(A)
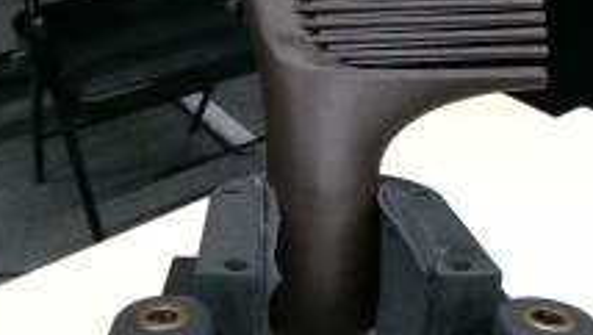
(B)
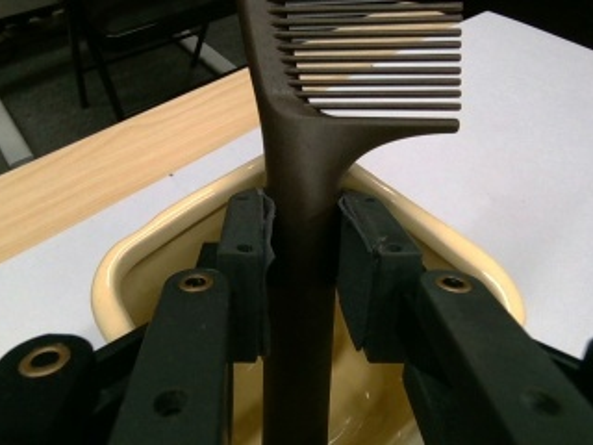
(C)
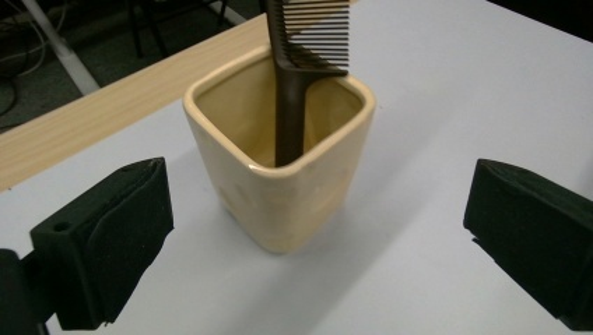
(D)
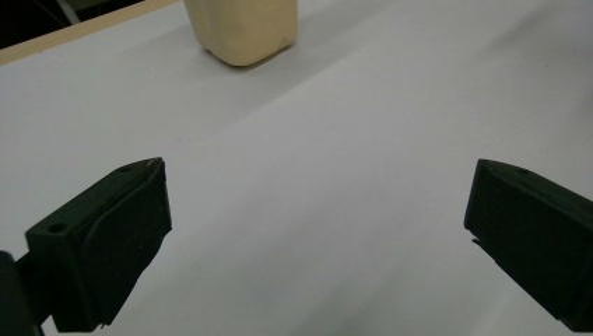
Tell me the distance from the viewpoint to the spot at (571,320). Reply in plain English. The depth is 6.3 cm.
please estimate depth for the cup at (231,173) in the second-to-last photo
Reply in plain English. The cup at (231,173) in the second-to-last photo sits about 15.7 cm away.
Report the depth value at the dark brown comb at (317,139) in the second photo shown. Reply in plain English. I'd say 9.8 cm.
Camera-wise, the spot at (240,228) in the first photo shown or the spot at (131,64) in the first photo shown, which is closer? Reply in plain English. The closer one is the spot at (240,228) in the first photo shown.
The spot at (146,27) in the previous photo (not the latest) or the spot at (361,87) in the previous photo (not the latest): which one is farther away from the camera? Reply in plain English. The spot at (146,27) in the previous photo (not the latest) is the more distant one.
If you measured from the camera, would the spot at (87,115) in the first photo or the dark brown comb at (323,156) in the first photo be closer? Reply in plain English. That's the dark brown comb at (323,156) in the first photo.
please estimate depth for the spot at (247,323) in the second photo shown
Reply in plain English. Around 8.2 cm.
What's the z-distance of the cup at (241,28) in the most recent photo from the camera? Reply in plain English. The depth is 24.4 cm.
